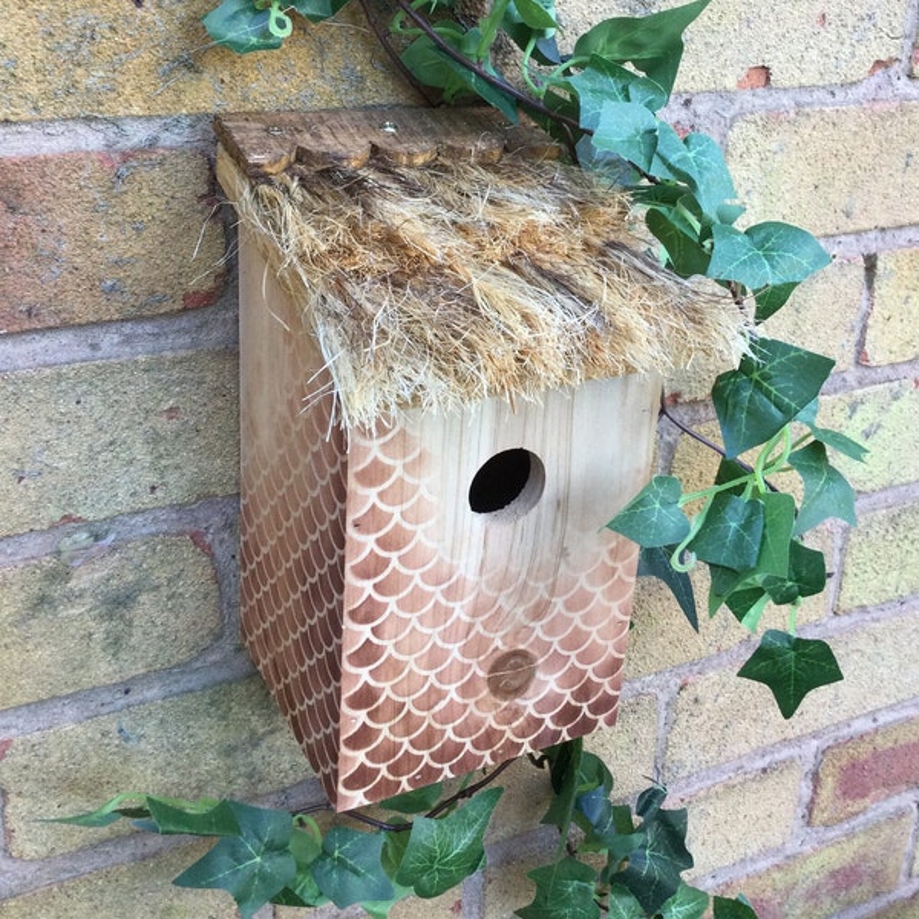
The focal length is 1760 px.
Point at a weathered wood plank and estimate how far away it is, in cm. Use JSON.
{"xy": [374, 138], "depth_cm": 70.0}
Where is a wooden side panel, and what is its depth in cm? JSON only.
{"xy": [290, 516], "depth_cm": 71.0}
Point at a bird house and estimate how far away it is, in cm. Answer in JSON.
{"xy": [438, 434], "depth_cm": 64.5}
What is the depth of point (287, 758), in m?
0.827
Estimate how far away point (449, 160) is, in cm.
70.1
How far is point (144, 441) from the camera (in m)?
0.741
